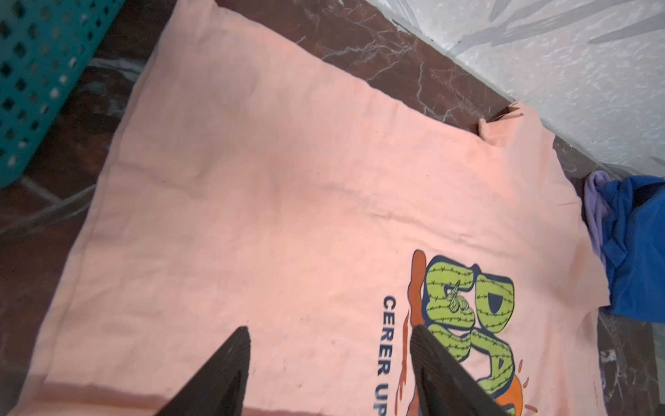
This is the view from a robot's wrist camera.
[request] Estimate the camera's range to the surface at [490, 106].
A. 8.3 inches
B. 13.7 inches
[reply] B.
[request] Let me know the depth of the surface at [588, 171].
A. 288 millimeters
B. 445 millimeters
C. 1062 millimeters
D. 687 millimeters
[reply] B.
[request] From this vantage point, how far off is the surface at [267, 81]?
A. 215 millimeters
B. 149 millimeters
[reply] A.
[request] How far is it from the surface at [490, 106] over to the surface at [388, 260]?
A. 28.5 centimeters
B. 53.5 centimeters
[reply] A.
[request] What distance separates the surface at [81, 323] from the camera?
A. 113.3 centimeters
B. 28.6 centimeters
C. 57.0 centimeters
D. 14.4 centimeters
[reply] D.
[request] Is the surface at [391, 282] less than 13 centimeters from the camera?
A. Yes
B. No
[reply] B.
